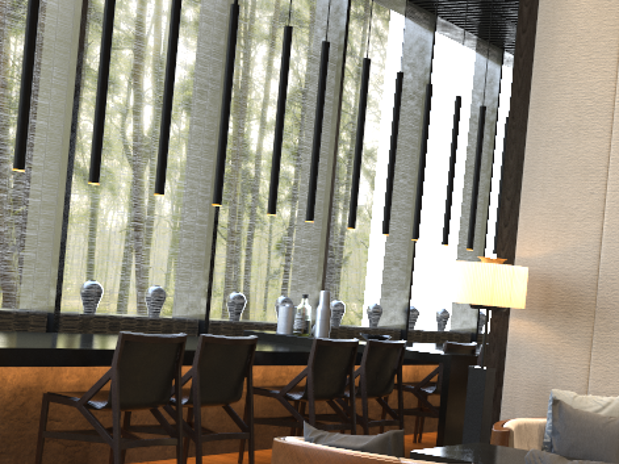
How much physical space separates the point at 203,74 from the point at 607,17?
3.94 meters

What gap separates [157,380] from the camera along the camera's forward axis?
591cm

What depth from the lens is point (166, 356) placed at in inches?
233

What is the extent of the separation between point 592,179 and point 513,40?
6813 millimetres

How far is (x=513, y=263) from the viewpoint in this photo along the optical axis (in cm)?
608

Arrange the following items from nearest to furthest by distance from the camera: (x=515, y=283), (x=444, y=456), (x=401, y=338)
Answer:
(x=444, y=456)
(x=515, y=283)
(x=401, y=338)

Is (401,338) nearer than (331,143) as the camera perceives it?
No

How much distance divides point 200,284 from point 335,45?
8.83 feet

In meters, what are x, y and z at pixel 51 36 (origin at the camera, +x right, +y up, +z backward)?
(-1.67, 1.27, -7.91)

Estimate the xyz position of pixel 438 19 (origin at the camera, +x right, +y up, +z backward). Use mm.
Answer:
(1302, 2137, -11792)

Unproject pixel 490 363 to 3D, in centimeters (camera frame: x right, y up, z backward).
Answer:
(96, -69, -608)

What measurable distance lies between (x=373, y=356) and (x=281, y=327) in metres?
1.29

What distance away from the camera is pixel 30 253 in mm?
7831

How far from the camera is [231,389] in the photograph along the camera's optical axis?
640 cm

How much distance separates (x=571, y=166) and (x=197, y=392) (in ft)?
7.43

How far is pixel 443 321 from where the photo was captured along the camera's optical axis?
40.6 feet

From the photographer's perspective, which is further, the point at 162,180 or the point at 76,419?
the point at 162,180

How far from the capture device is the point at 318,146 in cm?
821

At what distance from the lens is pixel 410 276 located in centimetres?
1156

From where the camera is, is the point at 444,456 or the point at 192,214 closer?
the point at 444,456

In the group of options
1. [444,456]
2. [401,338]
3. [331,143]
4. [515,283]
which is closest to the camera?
[444,456]

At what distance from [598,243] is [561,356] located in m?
0.61

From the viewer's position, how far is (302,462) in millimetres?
3797
